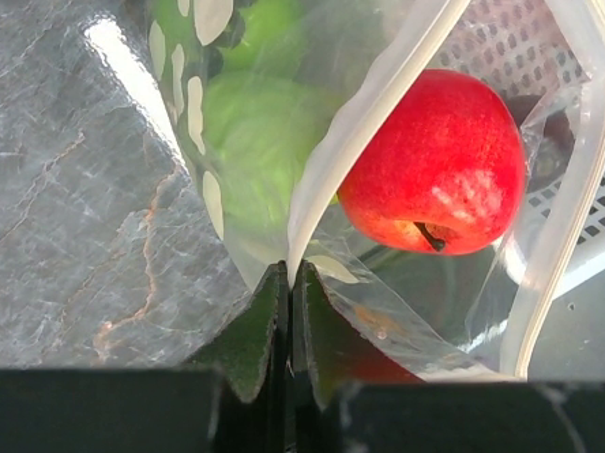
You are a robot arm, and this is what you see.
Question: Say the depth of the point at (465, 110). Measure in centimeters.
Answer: 19.6 centimeters

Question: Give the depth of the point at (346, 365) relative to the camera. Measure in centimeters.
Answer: 8.2 centimeters

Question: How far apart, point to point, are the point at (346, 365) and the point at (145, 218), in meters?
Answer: 0.307 meters

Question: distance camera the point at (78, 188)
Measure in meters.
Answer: 0.346 meters

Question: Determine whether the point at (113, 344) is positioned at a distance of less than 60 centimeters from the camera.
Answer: Yep

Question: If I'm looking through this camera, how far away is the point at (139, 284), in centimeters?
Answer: 38.7 centimeters

